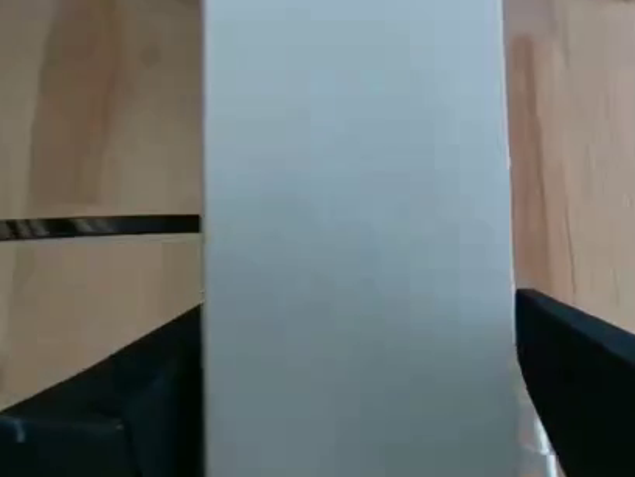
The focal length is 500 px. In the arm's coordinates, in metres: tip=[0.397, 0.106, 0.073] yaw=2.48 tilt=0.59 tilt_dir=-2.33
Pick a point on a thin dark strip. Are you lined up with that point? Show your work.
Thin dark strip: at (58, 227)
Where the gripper would land: (385, 311)
Offset right in the picture ≈ -0.110 m
Offset up in the picture ≈ 0.035 m
Picture right, in the arm's axes = (cos(yaw), sin(yaw)) = (cos(2.48), sin(2.48)) = (-0.789, 0.614)
Picture up, in the arm's axes = (-sin(yaw), cos(yaw)) = (-0.614, -0.789)
Move = offset right × picture right + offset up × picture up = -0.110 × (-0.789, 0.614) + 0.035 × (-0.614, -0.789) = (0.065, -0.095) m
New position = tip + move = (0.397, 0.106) + (0.065, -0.095) = (0.462, 0.011) m
Length of the move = √(0.065² + (-0.095)²) = 0.115 m
Lined up (within 0.02 m)? 0.115 ≥ 0.02, so no
